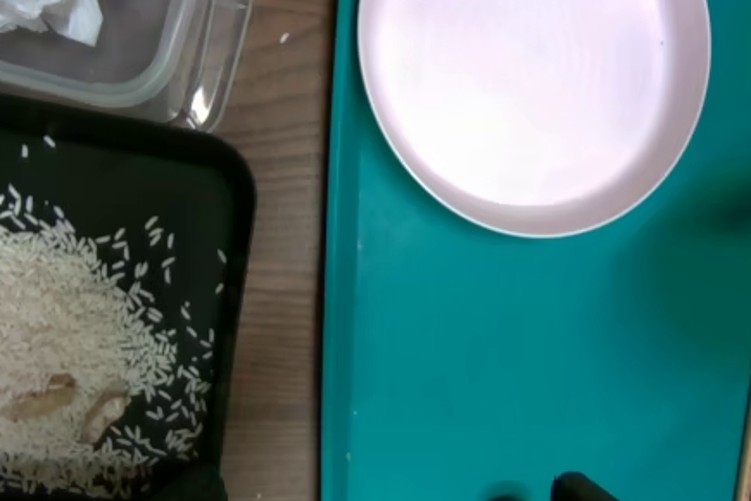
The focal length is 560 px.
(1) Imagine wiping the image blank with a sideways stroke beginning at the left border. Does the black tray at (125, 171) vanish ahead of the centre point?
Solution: yes
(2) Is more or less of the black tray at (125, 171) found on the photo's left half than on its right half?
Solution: more
